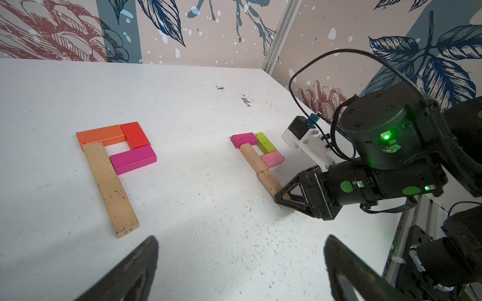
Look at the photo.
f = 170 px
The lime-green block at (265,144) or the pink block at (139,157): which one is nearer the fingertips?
The pink block.
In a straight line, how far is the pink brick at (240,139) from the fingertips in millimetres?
302mm.
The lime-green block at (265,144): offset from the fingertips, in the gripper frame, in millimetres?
Right by 62mm, down by 93mm, forward by 307mm.
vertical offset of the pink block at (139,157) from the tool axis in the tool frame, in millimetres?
Down by 51mm.
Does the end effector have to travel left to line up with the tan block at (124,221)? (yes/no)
Yes.
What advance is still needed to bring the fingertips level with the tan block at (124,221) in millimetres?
87mm.
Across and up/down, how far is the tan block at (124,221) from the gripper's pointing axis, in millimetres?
Left by 144mm, down by 84mm.
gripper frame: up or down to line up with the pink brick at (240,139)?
Down.
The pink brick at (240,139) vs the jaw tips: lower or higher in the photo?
Higher.
